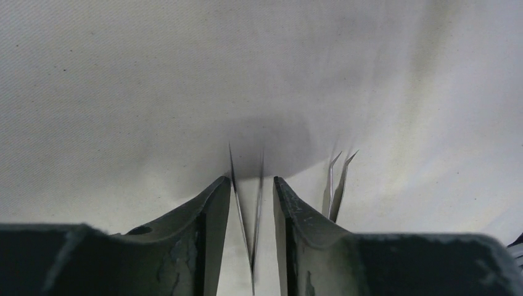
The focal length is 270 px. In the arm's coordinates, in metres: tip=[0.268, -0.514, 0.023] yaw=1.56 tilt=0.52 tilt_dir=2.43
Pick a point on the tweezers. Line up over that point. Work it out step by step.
Tweezers: pixel (333, 197)
Going straight down, the gripper lands at: (249, 179)
Error right in the picture ≈ 0.059 m
Error up in the picture ≈ -0.026 m
Picture right, in the arm's axes = (cos(yaw), sin(yaw)) = (cos(1.56), sin(1.56)) = (0.011, 1.000)
Picture up, in the arm's axes = (-sin(yaw), cos(yaw)) = (-1.000, 0.011)
Move = error right * picture right + error up * picture up = 0.059 * (0.011, 1.000) + (-0.026) * (-1.000, 0.011) = (0.027, 0.059) m
Target = tip + move = (0.268, -0.514) + (0.027, 0.059) = (0.295, -0.455) m
Distance to move = sqrt(0.027^2 + 0.059^2) = 0.065 m
Lined up already (within 0.02 m)? 0.065 >= 0.02, so no
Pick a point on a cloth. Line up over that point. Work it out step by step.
Cloth: pixel (144, 82)
Going straight down, the gripper lands at: (249, 179)
Error right in the picture ≈ -0.044 m
Error up in the picture ≈ 0.059 m
Picture right, in the arm's axes = (cos(yaw), sin(yaw)) = (cos(1.56), sin(1.56)) = (0.011, 1.000)
Picture up, in the arm's axes = (-sin(yaw), cos(yaw)) = (-1.000, 0.011)
Move = error right * picture right + error up * picture up = -0.044 * (0.011, 1.000) + 0.059 * (-1.000, 0.011) = (-0.059, -0.043) m
Target = tip + move = (0.268, -0.514) + (-0.059, -0.043) = (0.209, -0.557) m
Distance to move = sqrt((-0.059)^2 + (-0.043)^2) = 0.073 m
Lined up already (within 0.02 m)? 0.073 >= 0.02, so no
